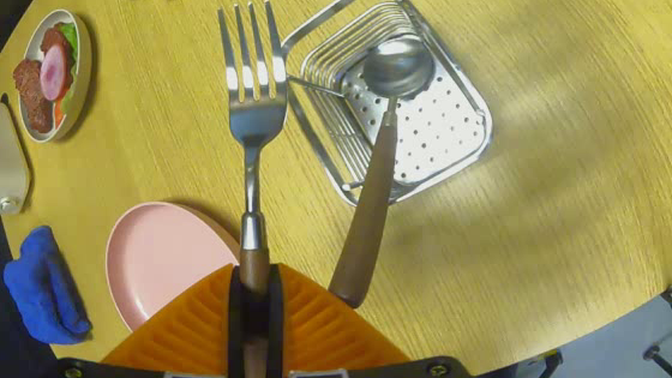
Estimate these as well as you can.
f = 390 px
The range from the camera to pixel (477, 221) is 24.9 centimetres.
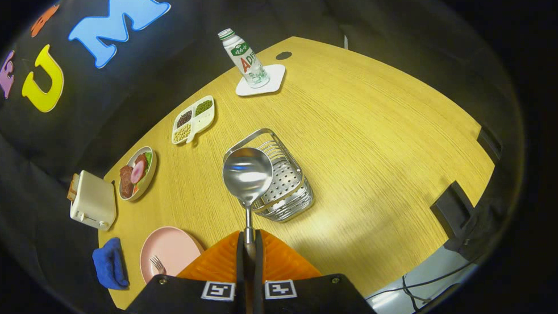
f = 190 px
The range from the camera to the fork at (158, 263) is 24.9 centimetres.
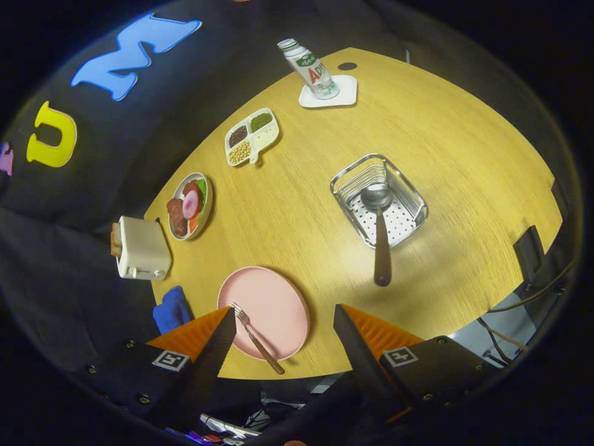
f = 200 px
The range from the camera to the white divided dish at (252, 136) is 45.0 centimetres.
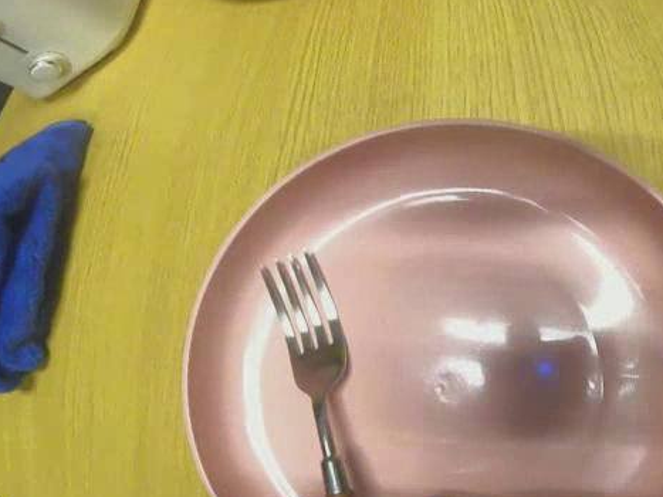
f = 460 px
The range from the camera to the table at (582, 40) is 18.4 centimetres.
